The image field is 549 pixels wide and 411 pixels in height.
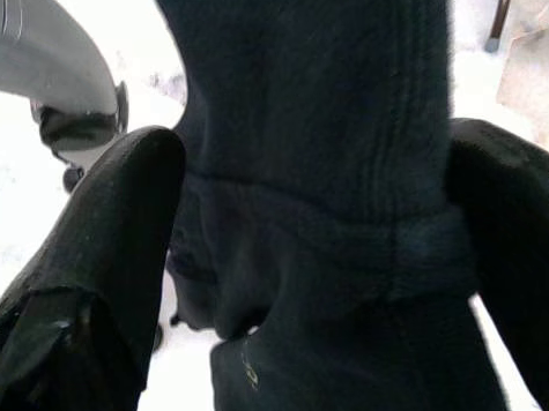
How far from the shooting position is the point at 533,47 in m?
0.98

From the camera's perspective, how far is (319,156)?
3.16 inches

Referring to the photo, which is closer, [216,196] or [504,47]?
[216,196]

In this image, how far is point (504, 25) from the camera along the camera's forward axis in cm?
98.5

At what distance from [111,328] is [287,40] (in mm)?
53

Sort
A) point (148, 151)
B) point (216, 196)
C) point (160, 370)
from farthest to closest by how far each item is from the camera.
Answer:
point (160, 370) → point (216, 196) → point (148, 151)

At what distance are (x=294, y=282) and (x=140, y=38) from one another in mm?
901

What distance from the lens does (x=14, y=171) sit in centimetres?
83.3

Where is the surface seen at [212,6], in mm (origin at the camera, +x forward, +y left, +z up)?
(91, 12, 40)

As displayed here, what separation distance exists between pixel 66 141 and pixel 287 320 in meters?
0.38

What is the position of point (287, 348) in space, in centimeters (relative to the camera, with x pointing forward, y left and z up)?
(10.9, -0.3, -3.3)

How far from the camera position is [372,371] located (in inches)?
3.40

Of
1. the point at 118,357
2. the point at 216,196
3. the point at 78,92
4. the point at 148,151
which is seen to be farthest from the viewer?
the point at 78,92

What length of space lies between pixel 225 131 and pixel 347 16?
4.7 cm

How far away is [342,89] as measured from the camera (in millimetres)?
73

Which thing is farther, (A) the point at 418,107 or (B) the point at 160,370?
(B) the point at 160,370

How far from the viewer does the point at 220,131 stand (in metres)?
0.11

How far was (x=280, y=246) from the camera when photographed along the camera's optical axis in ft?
0.32

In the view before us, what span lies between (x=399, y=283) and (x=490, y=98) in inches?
39.30

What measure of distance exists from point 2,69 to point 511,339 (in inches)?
13.27

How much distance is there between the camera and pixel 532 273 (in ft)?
0.23

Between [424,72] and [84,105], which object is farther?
[84,105]

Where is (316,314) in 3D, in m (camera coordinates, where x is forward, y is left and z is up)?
(0.090, -0.008, -0.021)
